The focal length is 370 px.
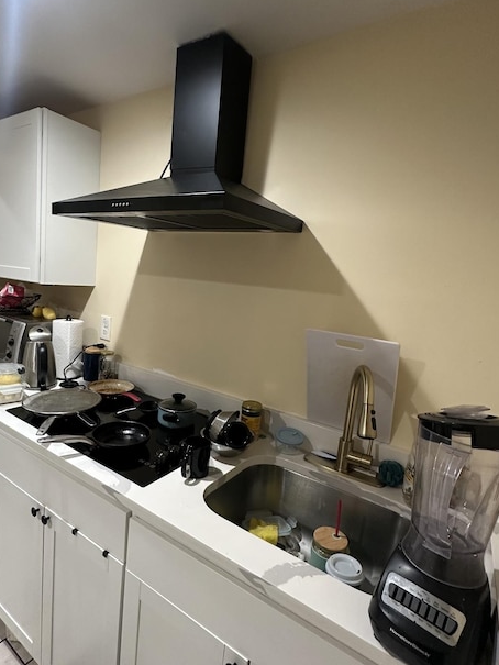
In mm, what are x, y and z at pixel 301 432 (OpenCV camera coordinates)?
(183, 368, 1400)

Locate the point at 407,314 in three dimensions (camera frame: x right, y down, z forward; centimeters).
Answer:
(49, -6, 124)

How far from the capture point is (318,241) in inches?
53.9

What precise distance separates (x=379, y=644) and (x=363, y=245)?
1.05m

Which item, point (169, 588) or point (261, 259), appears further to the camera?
point (261, 259)

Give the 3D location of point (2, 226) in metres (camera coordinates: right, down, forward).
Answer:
(-1.33, -0.57, 1.89)

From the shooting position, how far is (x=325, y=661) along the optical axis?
731 millimetres

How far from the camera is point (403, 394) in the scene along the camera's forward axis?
1.26m

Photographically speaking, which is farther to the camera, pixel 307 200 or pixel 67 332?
pixel 67 332

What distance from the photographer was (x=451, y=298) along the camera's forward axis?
118 cm

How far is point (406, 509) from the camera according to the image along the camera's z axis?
1.11 m

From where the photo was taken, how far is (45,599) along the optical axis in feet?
4.02

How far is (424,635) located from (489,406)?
0.72 m

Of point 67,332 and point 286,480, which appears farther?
point 67,332

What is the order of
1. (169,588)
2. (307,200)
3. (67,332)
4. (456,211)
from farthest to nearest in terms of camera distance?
(67,332), (307,200), (456,211), (169,588)

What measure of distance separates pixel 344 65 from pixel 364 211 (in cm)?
49

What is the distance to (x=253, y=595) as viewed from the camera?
31.6 inches

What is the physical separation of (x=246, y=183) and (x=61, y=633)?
5.71 feet

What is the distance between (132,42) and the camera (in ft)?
4.48

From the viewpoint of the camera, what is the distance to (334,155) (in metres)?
1.32

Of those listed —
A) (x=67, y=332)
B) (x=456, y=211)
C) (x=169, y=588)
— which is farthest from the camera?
(x=67, y=332)

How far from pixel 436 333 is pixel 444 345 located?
0.04 metres

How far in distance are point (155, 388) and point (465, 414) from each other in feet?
4.25
